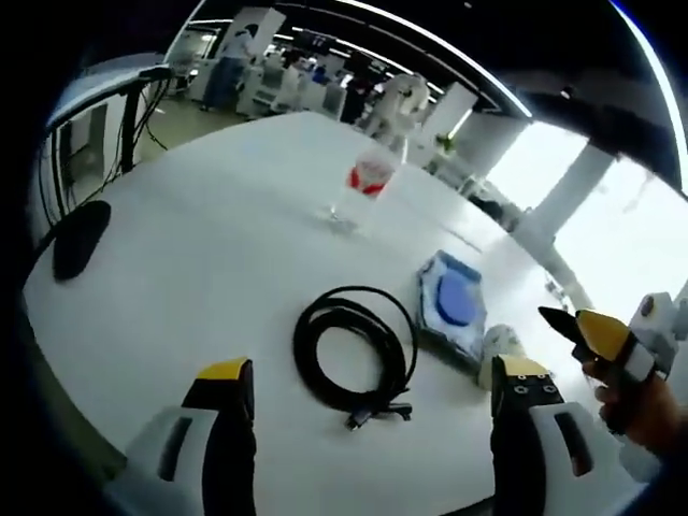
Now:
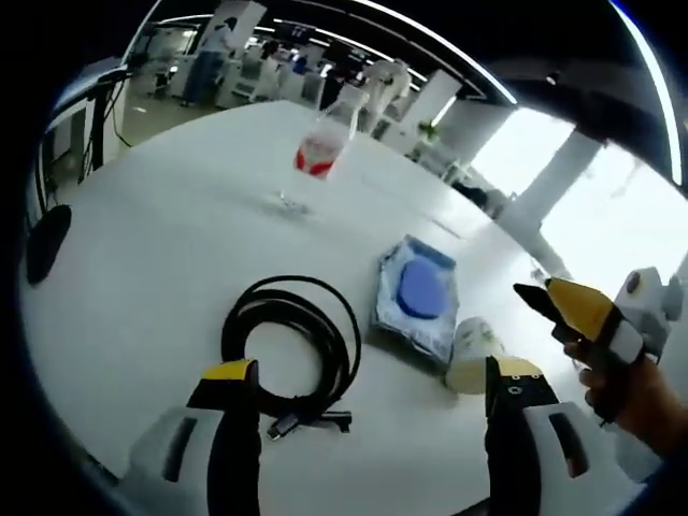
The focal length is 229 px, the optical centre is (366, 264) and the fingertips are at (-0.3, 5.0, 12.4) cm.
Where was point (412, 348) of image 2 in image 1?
[453, 350]
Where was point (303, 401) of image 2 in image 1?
[372, 395]
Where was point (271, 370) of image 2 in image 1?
[338, 368]
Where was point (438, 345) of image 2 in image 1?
[472, 349]
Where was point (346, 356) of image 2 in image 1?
[402, 357]
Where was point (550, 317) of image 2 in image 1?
[571, 338]
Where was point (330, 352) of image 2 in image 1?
[389, 353]
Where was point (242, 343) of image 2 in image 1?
[314, 345]
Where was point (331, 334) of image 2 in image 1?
[389, 338]
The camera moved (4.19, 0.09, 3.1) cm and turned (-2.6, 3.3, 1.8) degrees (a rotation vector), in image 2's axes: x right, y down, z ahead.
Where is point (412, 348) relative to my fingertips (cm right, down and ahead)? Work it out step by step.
In image 1: (453, 350)
Lens distortion: too large to triangulate
Estimated depth ≈ 23.8 cm
Right of the camera ≈ 5.0 cm
Down from the camera ≈ 9.3 cm
Offset = (right, down, depth) − fingertips = (5.0, 9.3, 23.8) − (-0.3, 5.0, 12.4) = (5.3, 4.3, 11.4) cm
Between the fingers? no
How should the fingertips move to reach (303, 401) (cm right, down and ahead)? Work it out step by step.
In image 1: (372, 395)
Lens distortion: too large to triangulate
Estimated depth ≈ 13.4 cm
Right of the camera ≈ -4.4 cm
Down from the camera ≈ 9.5 cm
Offset = (right, down, depth) − fingertips = (-4.4, 9.5, 13.4) − (-0.3, 5.0, 12.4) = (-4.1, 4.5, 1.0) cm
Between the fingers? no
